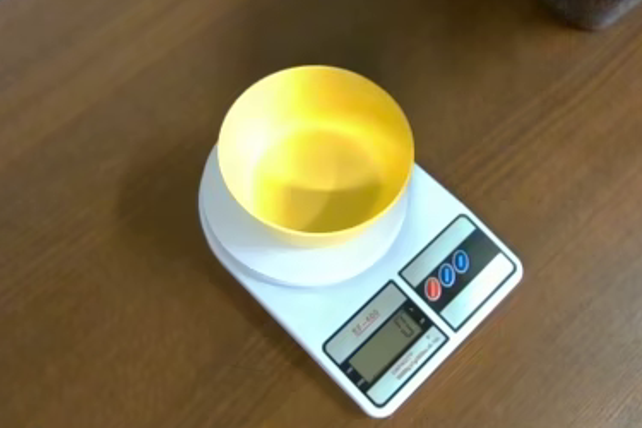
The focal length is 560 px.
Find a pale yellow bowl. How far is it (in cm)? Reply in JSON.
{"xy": [315, 137], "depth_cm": 39.1}
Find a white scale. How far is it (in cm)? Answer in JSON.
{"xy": [380, 298], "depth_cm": 37.5}
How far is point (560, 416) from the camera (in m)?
0.373
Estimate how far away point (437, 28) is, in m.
0.482
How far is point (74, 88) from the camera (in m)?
0.456
